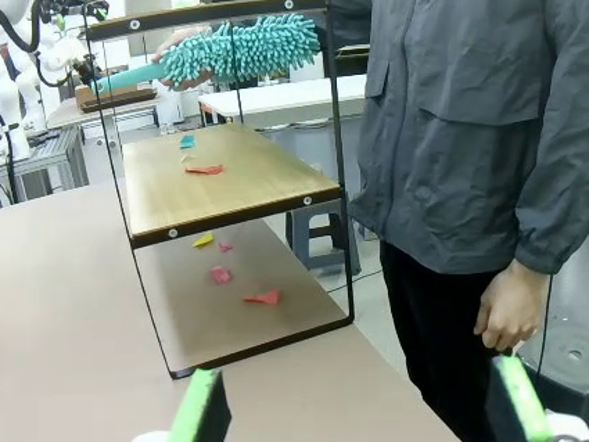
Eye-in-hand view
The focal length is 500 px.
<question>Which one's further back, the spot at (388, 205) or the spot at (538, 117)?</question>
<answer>Looks like the spot at (388, 205).</answer>
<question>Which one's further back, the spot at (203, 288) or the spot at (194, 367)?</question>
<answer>Looks like the spot at (203, 288).</answer>
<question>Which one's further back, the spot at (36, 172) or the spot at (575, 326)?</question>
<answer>Looks like the spot at (36, 172).</answer>
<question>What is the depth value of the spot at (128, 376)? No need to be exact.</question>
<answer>Depth: 49 cm.</answer>
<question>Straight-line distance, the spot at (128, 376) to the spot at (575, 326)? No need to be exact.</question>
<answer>That's roughly 112 cm.</answer>
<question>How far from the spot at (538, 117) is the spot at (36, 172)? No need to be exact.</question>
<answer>249 cm or so.</answer>
